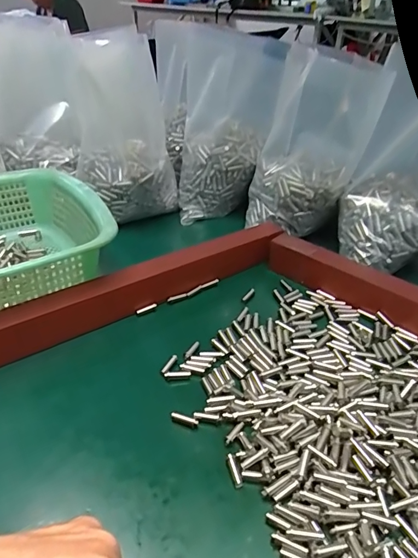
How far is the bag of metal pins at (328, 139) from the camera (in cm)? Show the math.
Edges: (344, 52), (292, 235)
Actual size ~ 22.7 cm
Size in the image = sqrt((344 - 292)**2 + (235 - 52)**2) = 190 px
Focal length ~ 410 px
Depth = focal length * actual size / size in the image = 410 * 22.7 / 190 = 49.0 cm
